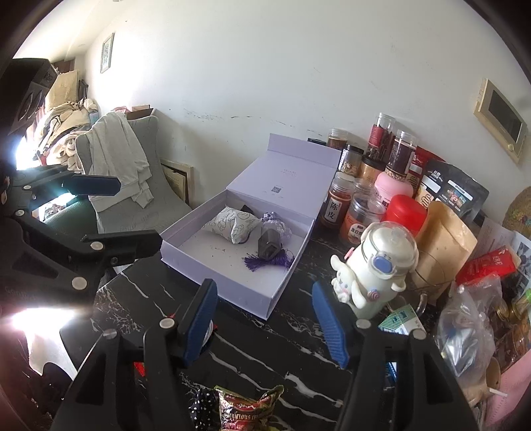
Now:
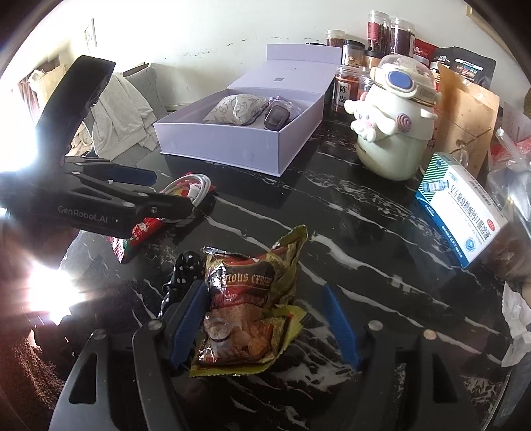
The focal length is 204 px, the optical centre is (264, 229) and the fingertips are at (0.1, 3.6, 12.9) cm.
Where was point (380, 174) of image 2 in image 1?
[347, 318]
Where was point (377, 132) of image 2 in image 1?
[350, 299]
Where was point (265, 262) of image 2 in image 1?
[259, 408]
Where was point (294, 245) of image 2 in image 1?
[274, 394]
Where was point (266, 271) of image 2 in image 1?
[259, 412]
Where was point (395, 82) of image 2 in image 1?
[377, 266]
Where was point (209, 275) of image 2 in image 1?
[223, 412]
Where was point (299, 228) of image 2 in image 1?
[279, 386]
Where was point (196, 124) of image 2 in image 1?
[198, 253]
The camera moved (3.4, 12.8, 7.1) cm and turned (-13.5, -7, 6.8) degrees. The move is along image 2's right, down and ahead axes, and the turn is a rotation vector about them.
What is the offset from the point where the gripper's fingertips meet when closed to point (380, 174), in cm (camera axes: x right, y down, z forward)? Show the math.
Match in image 1: (347, 318)
Lens distortion: too large to triangulate
Depth by eye ≈ 22.9 cm
Right of the camera ≈ 15.3 cm
Down from the camera ≈ -7.2 cm
From the fingertips = (right, down, depth) − fingertips = (15.3, -7.2, 22.9) − (0.1, 3.6, 12.9) = (15.2, -10.8, 10.0) cm
Would closing now pinch that exact spot? no
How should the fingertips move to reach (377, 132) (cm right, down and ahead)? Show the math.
Match in image 1: (350, 299)
Lens distortion: too large to triangulate
Depth by eye ≈ 18.4 cm
Right of the camera ≈ 12.7 cm
Down from the camera ≈ -10.8 cm
From the fingertips = (right, down, depth) − fingertips = (12.7, -10.8, 18.4) − (0.1, 3.6, 12.9) = (12.6, -14.4, 5.5) cm
Would closing now pinch that exact spot? no
